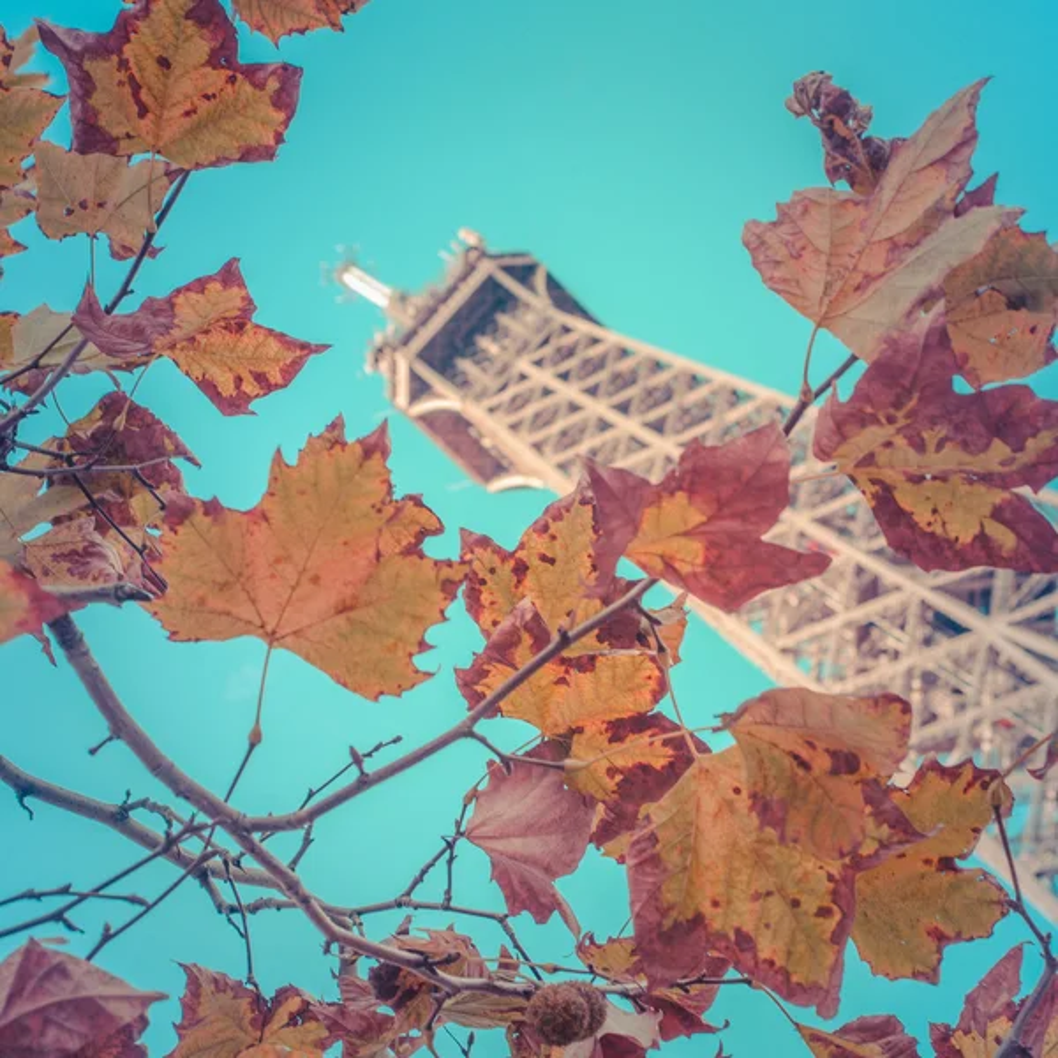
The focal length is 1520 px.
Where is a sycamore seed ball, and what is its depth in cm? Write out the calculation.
Position in the image: (566, 1013)
Opposite edges: (526, 1020), (605, 1005)
Size in the image = √((605 - 526)² + (1020 - 1005)²) = 80 px
Physical size ≈ 3.2 cm
Distance from the camera = focal length · physical size / size in the image = 1520 · 3.2 / 80 = 60.8 cm
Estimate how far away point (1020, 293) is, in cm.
65.4
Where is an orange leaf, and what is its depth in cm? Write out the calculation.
Position in the image: (312, 566)
Opposite edges: (164, 552), (457, 581)
Size in the image = √((457 - 164)² + (581 - 552)²) = 294 px
Physical size ≈ 11.5 cm
Distance from the camera = focal length · physical size / size in the image = 1520 · 11.5 / 294 = 59.5 cm
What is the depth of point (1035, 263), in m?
0.652
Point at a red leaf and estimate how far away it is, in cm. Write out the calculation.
Position in the image: (946, 457)
Opposite edges: (864, 372), (1053, 570)
Size in the image = √((1053 - 864)² + (570 - 372)²) = 274 px
Physical size ≈ 10.7 cm
Distance from the camera = focal length · physical size / size in the image = 1520 · 10.7 / 274 = 59.4 cm
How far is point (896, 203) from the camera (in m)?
0.653
